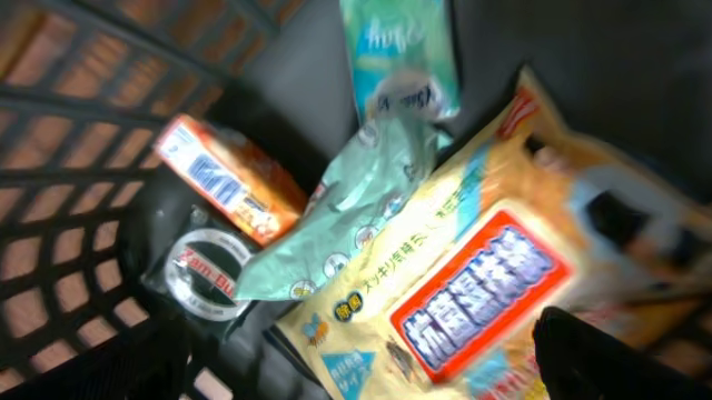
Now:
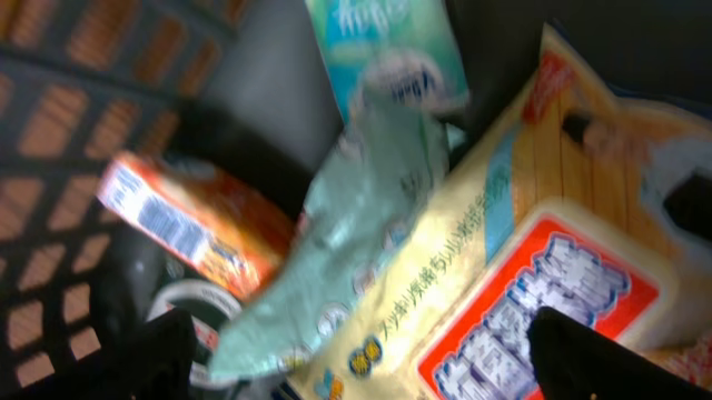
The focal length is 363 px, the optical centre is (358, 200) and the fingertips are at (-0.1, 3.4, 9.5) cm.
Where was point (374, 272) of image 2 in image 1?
[373, 234]
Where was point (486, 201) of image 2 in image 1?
[462, 195]
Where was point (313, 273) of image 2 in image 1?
[324, 228]
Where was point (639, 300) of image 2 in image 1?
[558, 277]
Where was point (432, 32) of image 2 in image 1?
[438, 59]
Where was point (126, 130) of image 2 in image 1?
[185, 97]
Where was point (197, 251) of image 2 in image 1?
[232, 201]
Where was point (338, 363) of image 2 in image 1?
[325, 311]
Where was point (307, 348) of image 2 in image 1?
[313, 285]
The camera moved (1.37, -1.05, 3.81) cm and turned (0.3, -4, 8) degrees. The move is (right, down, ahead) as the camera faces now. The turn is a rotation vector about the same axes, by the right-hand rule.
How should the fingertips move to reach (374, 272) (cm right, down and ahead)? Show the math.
Match in image 1: (373, 234)
Lens distortion: small
Without the rotation = (373, 234) rotated by (-0.3, 4, -8) degrees = (403, 232)
Disparity in y = 232 − 272 = -40 px
Pixels from centre = 232 − 200 = 32 px
Depth = (focal length × move down − pixels from centre × move ahead) / disparity = (363 × (-1.05) − 32 × 3.81) / (-40) = (-381.15 − 121.92) / (-40) = -503.07 / (-40) = 12.6 cm
Right of the camera = (x − centre x) × depth / focal length = (374 − 358) × 12.6 / 363 = 0.6 cm
Down from the camera = (y − centre y) × depth / focal length = (272 − 200) × 12.6 / 363 = 2.5 cm
From the fingertips = (right, down, depth) − fingertips = (0.6, 2.5, 12.6) − (-0.1, 3.4, 9.5) = (0.7, -0.9, 3.1) cm
Between the fingers? no
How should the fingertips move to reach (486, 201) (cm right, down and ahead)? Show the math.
Match in image 1: (462, 195)
Lens distortion: small
Without the rotation = (462, 195) rotated by (-0.3, 4, -8) degrees = (488, 180)
Disparity in y = 180 − 201 = -21 px
Pixels from centre = 180 − 200 = -20 px
Depth = (focal length × move down − pixels from centre × move ahead) / disparity = (363 × (-1.05) − (-20) × 3.81) / (-21) = (-381.15 − (-76.2)) / (-21) = -304.95 / (-21) = 14.5 cm
Right of the camera = (x − centre x) × depth / focal length = (486 − 358) × 14.5 / 363 = 5.1 cm
Down from the camera = (y − centre y) × depth / focal length = (201 − 200) × 14.5 / 363 = 0.0 cm
From the fingertips = (right, down, depth) − fingertips = (5.1, 0.0, 14.5) − (-0.1, 3.4, 9.5) = (5.2, -3.4, 5.0) cm
Between the fingers? no
